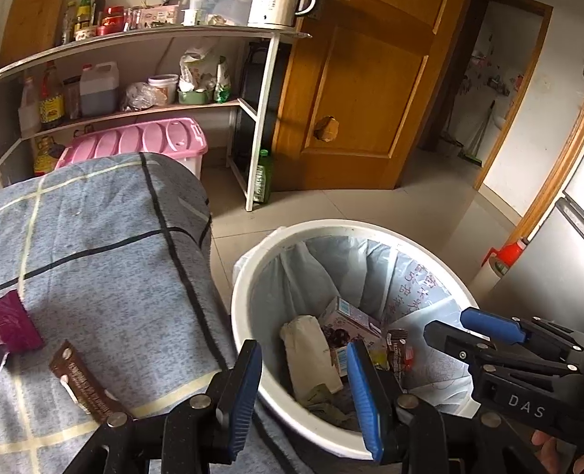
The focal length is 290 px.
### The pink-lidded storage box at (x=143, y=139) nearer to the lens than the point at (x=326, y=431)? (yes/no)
No

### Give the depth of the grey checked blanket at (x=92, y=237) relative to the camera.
22.9 centimetres

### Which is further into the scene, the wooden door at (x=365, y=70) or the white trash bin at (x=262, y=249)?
The wooden door

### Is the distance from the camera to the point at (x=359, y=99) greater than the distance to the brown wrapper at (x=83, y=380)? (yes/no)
Yes

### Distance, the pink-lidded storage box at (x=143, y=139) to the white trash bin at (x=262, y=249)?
86.6 centimetres

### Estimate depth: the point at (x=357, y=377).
9.1 centimetres

